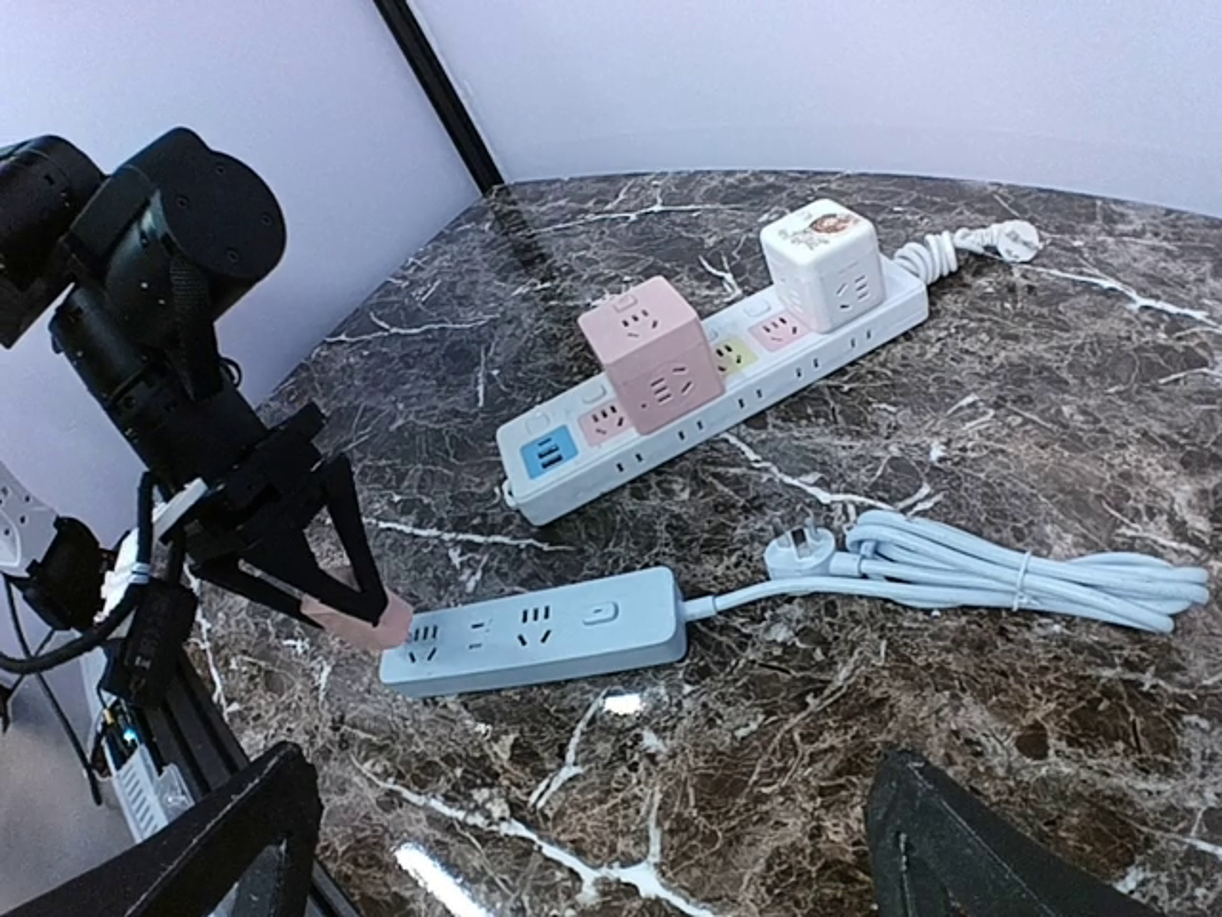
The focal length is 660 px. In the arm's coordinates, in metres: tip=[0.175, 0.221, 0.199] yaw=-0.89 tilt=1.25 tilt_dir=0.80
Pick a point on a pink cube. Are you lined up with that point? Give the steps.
Pink cube: pixel (646, 339)
Where the gripper would land if lowered vertically: (767, 896)
Error right in the picture ≈ -0.009 m
Error up in the picture ≈ 0.264 m
Picture right, in the arm's axes = (cos(yaw), sin(yaw)) = (cos(-0.89), sin(-0.89)) = (0.629, -0.777)
Picture up, in the arm's axes = (-sin(yaw), cos(yaw)) = (0.777, 0.629)
Move = error right × picture right + error up × picture up = -0.009 × (0.629, -0.777) + 0.264 × (0.777, 0.629) = (0.199, 0.173) m
Goal = tip + move = (0.175, 0.221) + (0.199, 0.173) = (0.374, 0.394) m
Length of the move = √(0.199² + 0.173²) = 0.264 m
Lined up (within 0.02 m)? 0.264 ≥ 0.02, so no
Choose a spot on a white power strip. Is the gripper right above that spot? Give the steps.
White power strip: pixel (617, 621)
Where the gripper would land if lowered vertically: (767, 896)
Error right in the picture ≈ -0.053 m
Error up in the picture ≈ 0.135 m
Picture right, in the arm's axes = (cos(yaw), sin(yaw)) = (cos(-0.89), sin(-0.89)) = (0.629, -0.777)
Picture up, in the arm's axes = (-sin(yaw), cos(yaw)) = (0.777, 0.629)
Move = error right × picture right + error up × picture up = -0.053 × (0.629, -0.777) + 0.135 × (0.777, 0.629) = (0.072, 0.126) m
Goal = tip + move = (0.175, 0.221) + (0.072, 0.126) = (0.247, 0.347) m
Length of the move = √(0.072² + 0.126²) = 0.145 m
Lined up (within 0.02 m)? 0.145 ≥ 0.02, so no
